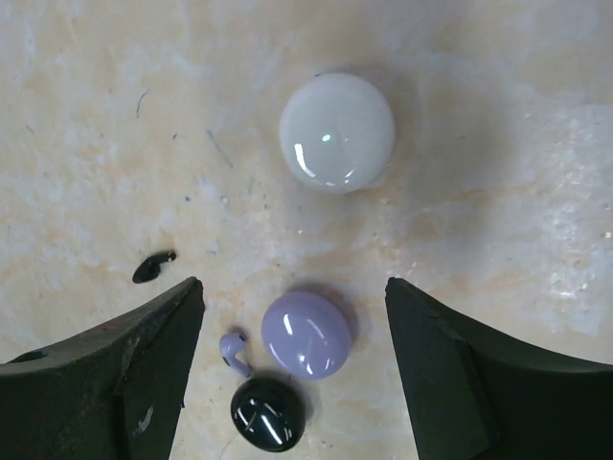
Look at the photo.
Measure the sideways offset of the lavender earbud from the jaws.
Relative to the jaws, the side-to-side position of the lavender earbud is 0.041 m left.
whats the distance to the lavender case seen at 307,334 from the gripper fingers
Measured from the fingertips, the lavender case seen at 307,334 is 0.052 m away.
Which is nearer to the fingers' tips: the white case seen at 336,132 or the black case seen at 268,413?
Checking the white case seen at 336,132 against the black case seen at 268,413, the one nearer my gripper is the white case.
Does the TCP fall short of the lavender earbud after 0.027 m along its heading? Write 1 for yes and 0 for no.
0
